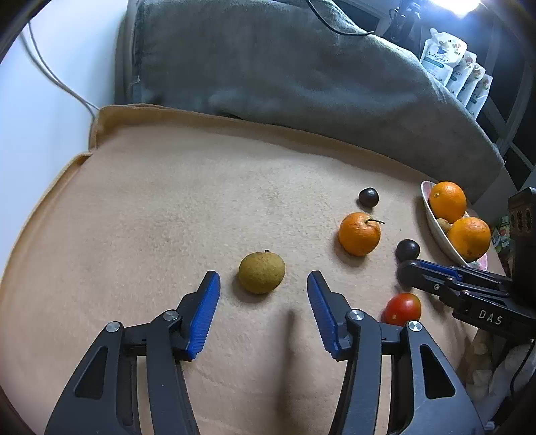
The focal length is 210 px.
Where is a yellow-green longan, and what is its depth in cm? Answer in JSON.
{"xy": [262, 273], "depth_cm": 11.8}
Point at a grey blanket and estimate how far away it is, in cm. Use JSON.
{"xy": [285, 67], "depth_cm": 18.7}
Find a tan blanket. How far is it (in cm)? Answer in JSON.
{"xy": [151, 207], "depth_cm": 14.8}
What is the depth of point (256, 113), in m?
0.23
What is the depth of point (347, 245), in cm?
15.8
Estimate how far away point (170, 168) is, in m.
0.18
